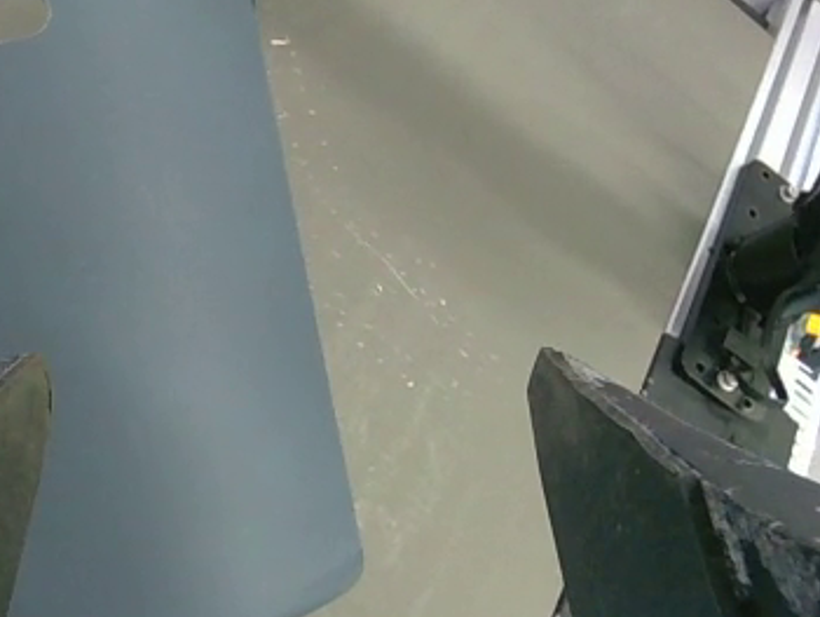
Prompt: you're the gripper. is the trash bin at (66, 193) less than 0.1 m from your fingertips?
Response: No

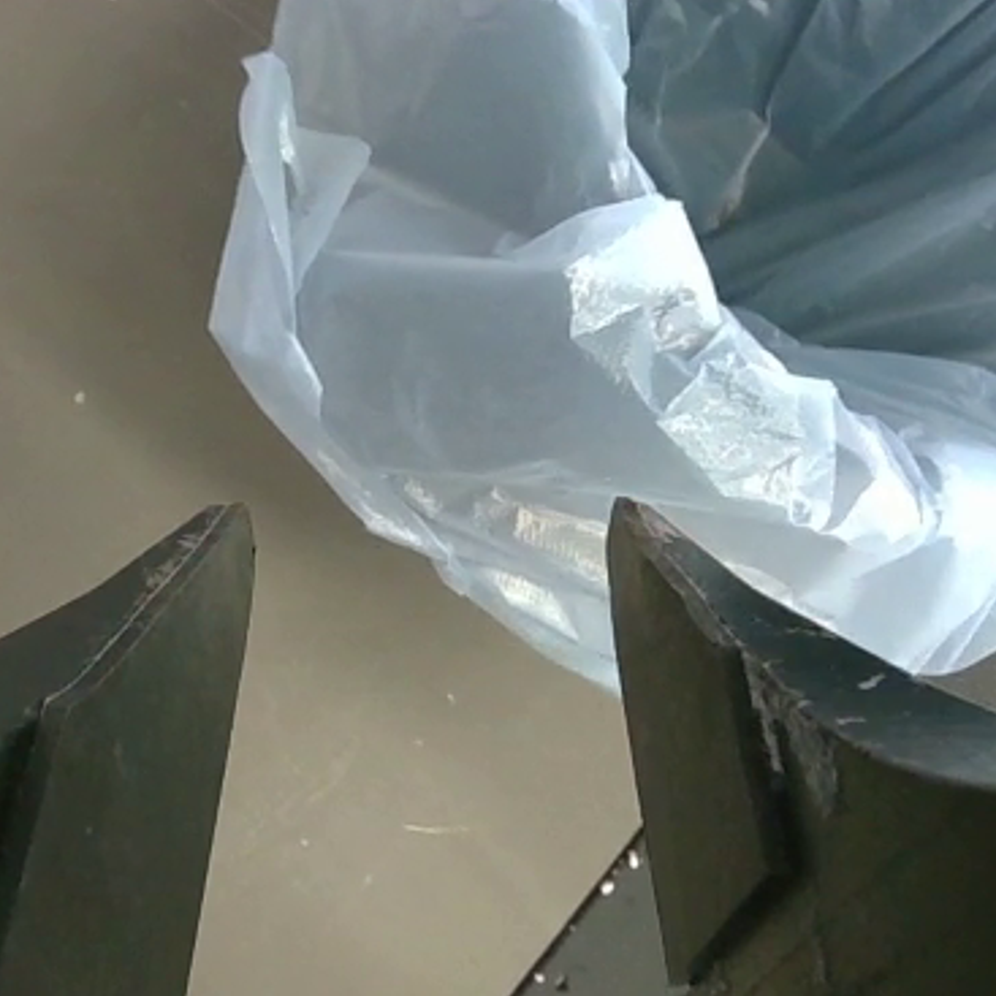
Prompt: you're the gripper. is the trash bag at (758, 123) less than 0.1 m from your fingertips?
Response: No

